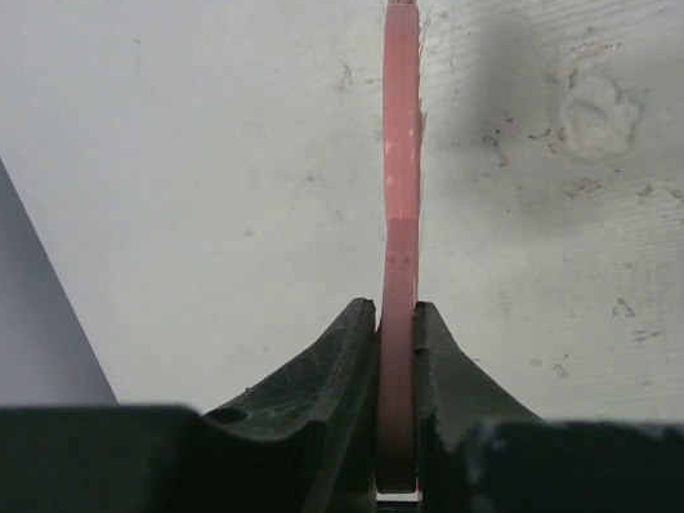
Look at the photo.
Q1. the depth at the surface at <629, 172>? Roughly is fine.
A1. around 289 millimeters

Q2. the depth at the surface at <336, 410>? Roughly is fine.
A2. around 80 millimeters

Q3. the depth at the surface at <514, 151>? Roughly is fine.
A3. around 316 millimeters

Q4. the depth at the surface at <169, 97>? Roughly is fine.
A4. around 416 millimeters

